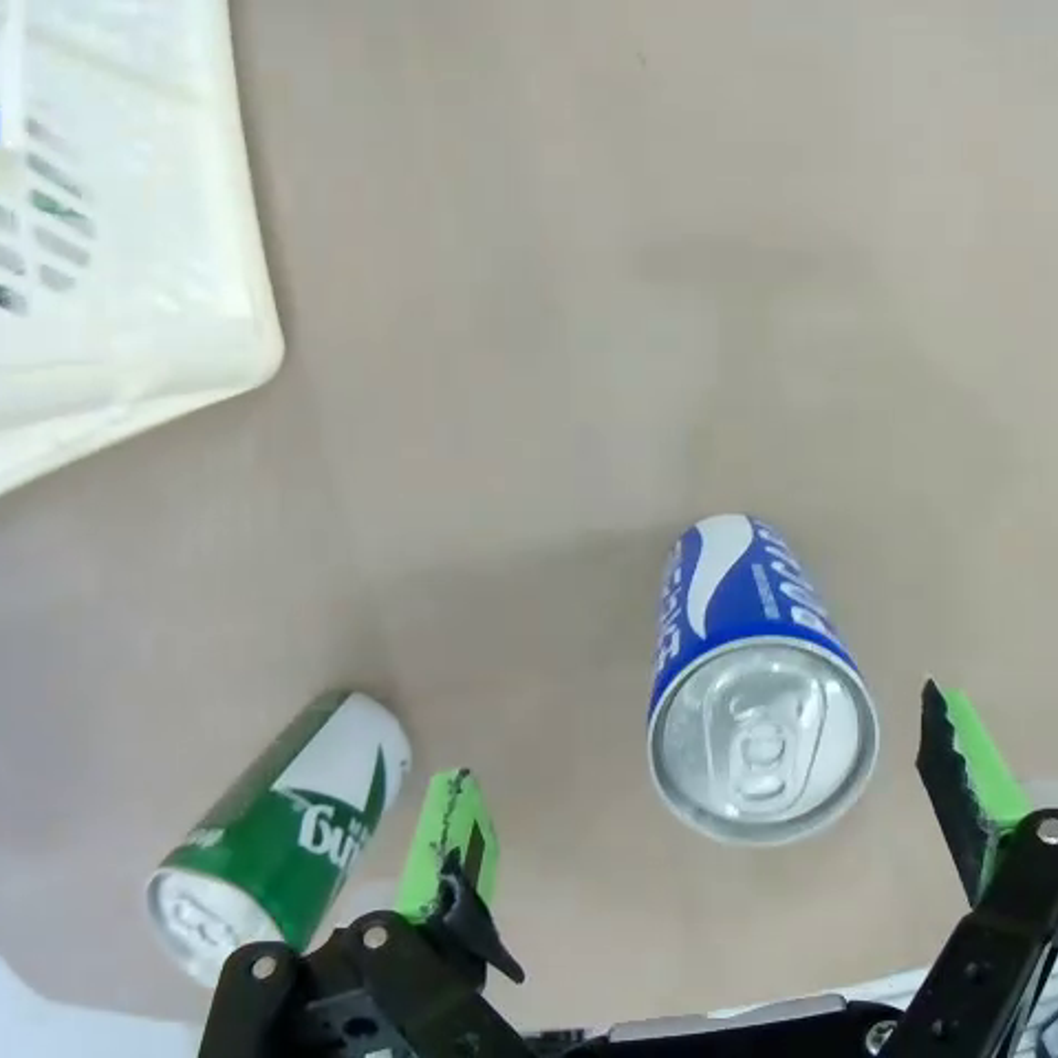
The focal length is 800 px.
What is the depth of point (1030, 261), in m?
0.265
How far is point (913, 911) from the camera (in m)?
0.334
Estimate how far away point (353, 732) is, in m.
0.284
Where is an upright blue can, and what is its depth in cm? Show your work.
Pixel: (754, 664)
Opposite edges: (653, 679), (862, 679)
Size in pixels = 862 - 653 = 209 px
Real size ≈ 4.7 cm
Depth = focal length · real size / size in pixels = 800 · 4.7 / 209 = 18.0 cm
